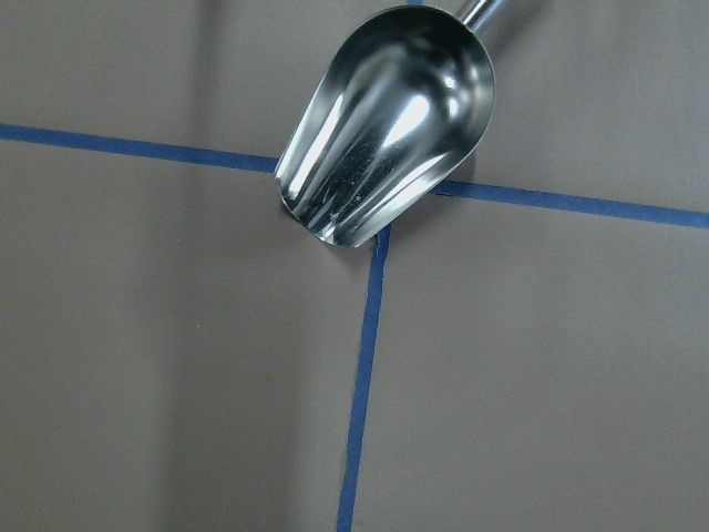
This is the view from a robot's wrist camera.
### In this image, is point column 286, row 321 over 0.2 m away from the camera? Return a boolean.
True

### Say how far point column 286, row 321 is from point column 479, row 154. (Unit: m)
0.166

### Let me know the depth of point column 466, row 292. (Unit: m)
0.333

### Which one's nearer, point column 123, row 401 or point column 454, row 53?
point column 454, row 53

### Tell me how far into the scene point column 137, row 292 sits, measured from the camera. (Unit: m)
0.338

